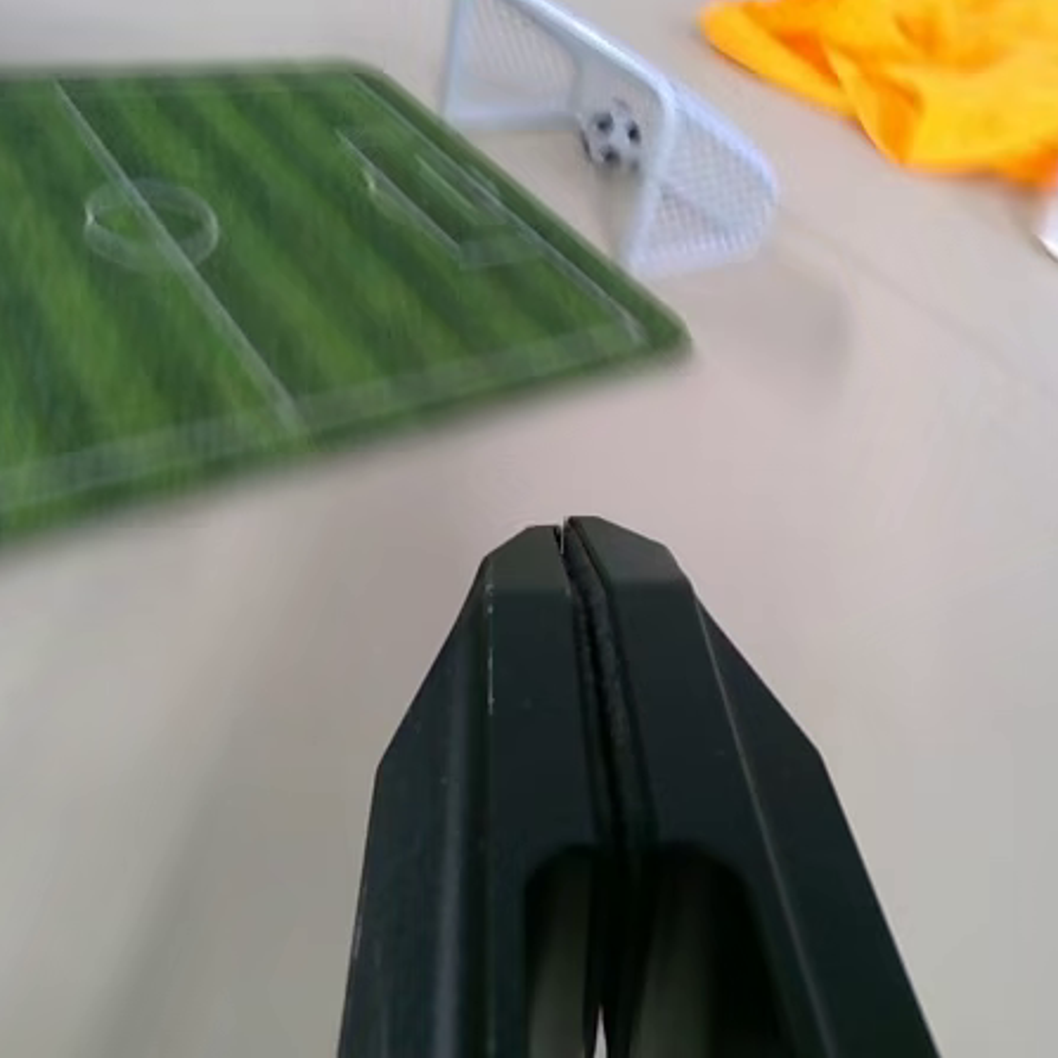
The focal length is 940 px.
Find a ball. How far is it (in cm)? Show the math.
Location: (611, 128)
Opposite edges: (613, 102), (613, 169)
Size in the image = 169 - 102 = 67 px
True size ≈ 2.4 cm
Depth = focal length · true size / size in the image = 940 · 2.4 / 67 = 33.7 cm
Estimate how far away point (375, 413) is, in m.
0.225
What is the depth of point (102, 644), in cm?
16.2
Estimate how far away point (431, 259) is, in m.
0.285
